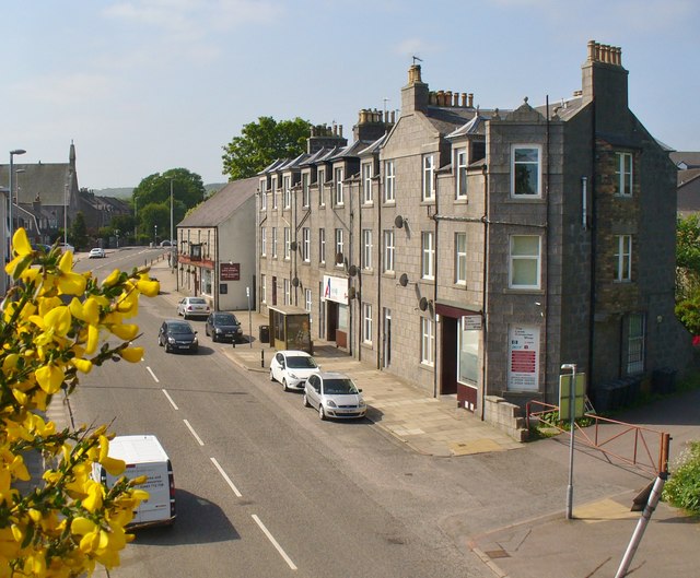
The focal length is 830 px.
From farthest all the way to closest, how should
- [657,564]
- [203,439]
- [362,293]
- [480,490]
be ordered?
[362,293] > [203,439] > [480,490] > [657,564]

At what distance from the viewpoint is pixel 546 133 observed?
26.0m

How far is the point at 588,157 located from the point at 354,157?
597 inches

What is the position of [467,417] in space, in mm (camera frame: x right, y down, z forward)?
(3848, 4224, 27266)

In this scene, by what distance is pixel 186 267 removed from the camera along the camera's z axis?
2635 inches

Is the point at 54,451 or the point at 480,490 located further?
the point at 480,490

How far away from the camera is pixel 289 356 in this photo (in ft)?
109

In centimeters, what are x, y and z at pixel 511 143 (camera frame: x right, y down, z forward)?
(507, -457, 2617)

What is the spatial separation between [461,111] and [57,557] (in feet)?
104

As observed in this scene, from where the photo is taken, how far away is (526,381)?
2645 centimetres

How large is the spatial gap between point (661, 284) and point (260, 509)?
1931cm

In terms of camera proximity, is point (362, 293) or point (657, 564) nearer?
point (657, 564)

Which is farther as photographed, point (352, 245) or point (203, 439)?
point (352, 245)

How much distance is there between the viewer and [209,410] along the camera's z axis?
93.6ft

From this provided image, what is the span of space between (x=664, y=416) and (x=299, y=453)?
1202cm

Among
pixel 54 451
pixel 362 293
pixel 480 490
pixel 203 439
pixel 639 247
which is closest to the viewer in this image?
pixel 54 451

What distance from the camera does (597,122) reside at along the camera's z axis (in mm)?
28031

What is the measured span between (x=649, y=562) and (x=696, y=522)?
2641 millimetres

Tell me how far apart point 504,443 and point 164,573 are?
12.1 m

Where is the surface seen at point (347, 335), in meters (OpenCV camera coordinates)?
(-0.13, 2.26, 40.03)

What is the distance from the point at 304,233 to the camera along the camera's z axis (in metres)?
46.3

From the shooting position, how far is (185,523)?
17.7 m

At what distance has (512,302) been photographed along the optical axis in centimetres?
2655
